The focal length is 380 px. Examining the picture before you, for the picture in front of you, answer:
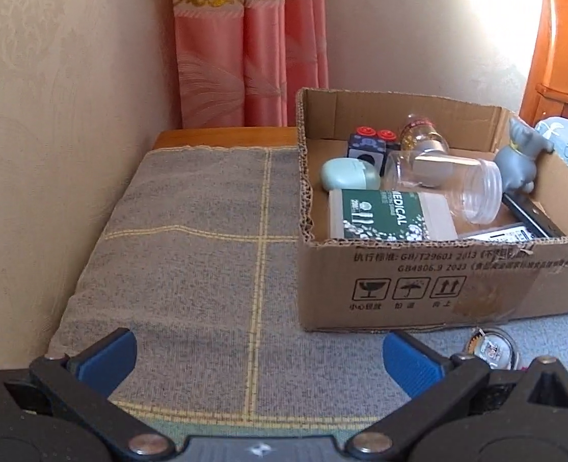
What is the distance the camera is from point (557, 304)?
0.224 meters

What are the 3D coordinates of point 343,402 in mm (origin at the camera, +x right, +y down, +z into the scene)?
(35, 98, 202)

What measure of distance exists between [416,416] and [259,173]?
1.058 feet

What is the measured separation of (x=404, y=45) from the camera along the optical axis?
0.976 meters

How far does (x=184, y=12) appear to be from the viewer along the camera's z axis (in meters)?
0.443

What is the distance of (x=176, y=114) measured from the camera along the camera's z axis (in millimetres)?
542

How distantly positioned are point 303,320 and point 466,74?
1.113m

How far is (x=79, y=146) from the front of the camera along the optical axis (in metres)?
0.285

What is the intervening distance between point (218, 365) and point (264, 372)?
2.8 cm

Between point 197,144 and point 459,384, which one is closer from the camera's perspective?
point 459,384

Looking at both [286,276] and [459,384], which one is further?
[286,276]

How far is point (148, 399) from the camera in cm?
19.7

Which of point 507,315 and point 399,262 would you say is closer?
point 399,262

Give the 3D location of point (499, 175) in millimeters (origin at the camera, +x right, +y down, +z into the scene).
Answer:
(169, -44, 261)

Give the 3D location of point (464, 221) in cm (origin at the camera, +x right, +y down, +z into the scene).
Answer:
(15.5, -0.9, 30.0)

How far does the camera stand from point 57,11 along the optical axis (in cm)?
21.9

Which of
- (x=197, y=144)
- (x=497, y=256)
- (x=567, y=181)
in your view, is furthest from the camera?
(x=197, y=144)

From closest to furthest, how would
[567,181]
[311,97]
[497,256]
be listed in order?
[497,256], [567,181], [311,97]

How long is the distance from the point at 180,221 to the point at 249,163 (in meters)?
0.108

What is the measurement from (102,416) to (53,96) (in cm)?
26.3

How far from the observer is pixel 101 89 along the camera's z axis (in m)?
0.315

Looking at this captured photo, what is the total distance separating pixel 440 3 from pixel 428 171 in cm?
90.3

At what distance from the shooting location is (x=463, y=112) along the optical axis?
0.386 m
